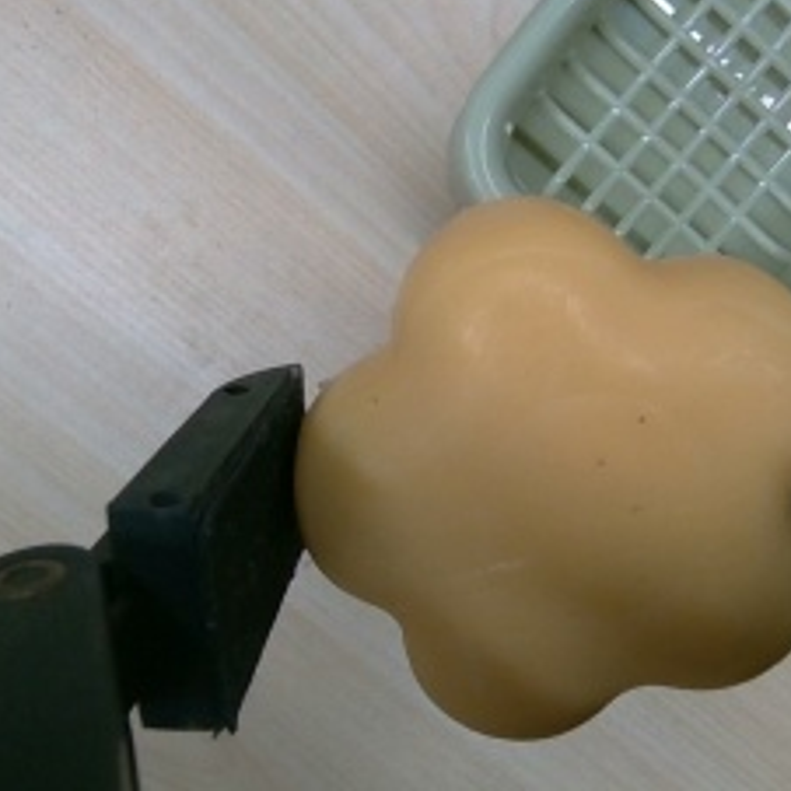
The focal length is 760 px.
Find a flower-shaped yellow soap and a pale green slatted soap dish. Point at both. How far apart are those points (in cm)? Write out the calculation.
Flower-shaped yellow soap: pixel (558, 453), depth: about 7.0 cm
Pale green slatted soap dish: pixel (747, 99), depth: about 17.4 cm
Difference in the image plane: about 8.8 cm
Depth difference = 17.4 - 7.0 = 10.4 cm
Total distance = sqrt(difference in the image plane^2 + depth difference^2) = sqrt(8.8^2 + 10.4^2) = 13.6 cm
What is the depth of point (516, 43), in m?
0.146
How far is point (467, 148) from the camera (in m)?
0.147
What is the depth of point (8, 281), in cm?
18.0
